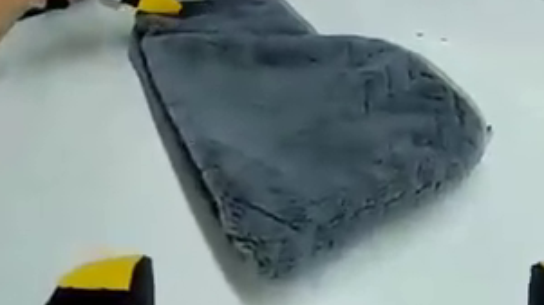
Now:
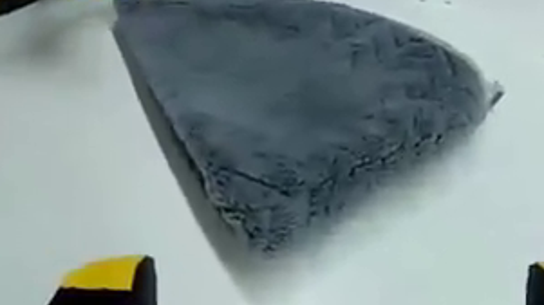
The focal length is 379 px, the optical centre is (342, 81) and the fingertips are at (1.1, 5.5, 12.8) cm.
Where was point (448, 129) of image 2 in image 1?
[447, 178]
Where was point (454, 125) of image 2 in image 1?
[452, 174]
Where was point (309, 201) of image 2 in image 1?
[317, 236]
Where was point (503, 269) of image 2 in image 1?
out of view
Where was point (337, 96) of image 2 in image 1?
[348, 134]
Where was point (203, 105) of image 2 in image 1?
[218, 135]
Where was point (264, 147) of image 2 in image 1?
[278, 182]
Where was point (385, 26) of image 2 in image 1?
[400, 55]
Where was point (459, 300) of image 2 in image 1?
out of view
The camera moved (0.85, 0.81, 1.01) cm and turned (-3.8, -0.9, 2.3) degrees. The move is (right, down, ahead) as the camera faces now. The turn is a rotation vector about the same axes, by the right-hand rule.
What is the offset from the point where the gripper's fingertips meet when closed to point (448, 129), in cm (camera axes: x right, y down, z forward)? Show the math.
In image 1: (447, 178)
Lens distortion: too large to triangulate
Depth ≈ 20.5 cm
Right of the camera ≈ 5.9 cm
Down from the camera ≈ 2.7 cm
From the fingertips = (right, down, depth) - fingertips = (5.9, 2.7, 20.5) - (1.1, 5.5, 12.8) = (4.8, -2.8, 7.7) cm
Between the fingers? no
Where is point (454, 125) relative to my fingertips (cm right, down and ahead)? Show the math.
In image 1: (452, 174)
Lens distortion: too large to triangulate
Depth ≈ 20.8 cm
Right of the camera ≈ 6.4 cm
Down from the camera ≈ 2.5 cm
From the fingertips = (right, down, depth) - fingertips = (6.4, 2.5, 20.8) - (1.1, 5.5, 12.8) = (5.3, -3.0, 8.0) cm
Between the fingers? no
